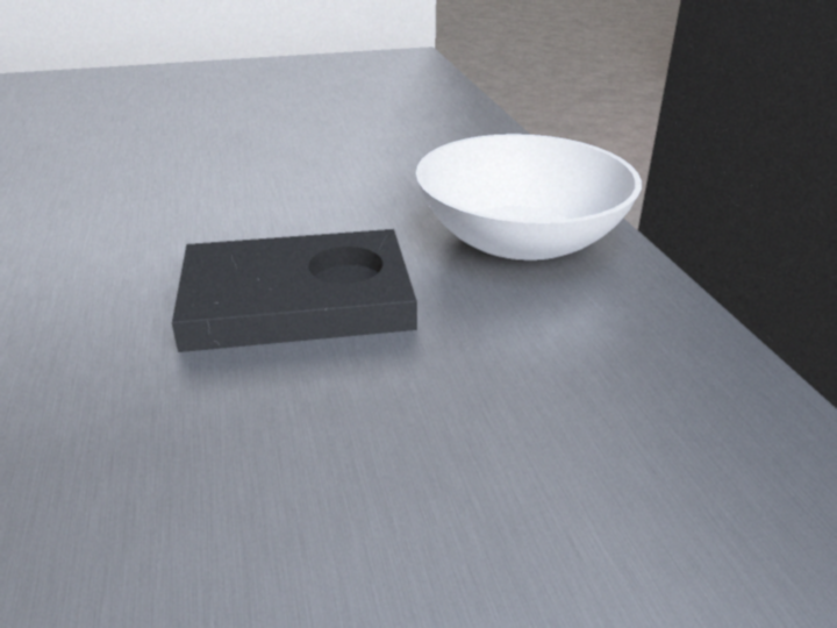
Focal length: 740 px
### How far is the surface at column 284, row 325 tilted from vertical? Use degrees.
0

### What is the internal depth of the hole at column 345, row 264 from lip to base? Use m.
0.01

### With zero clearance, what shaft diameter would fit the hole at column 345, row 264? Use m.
0.04

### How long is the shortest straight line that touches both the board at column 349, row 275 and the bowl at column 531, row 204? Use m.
0.02

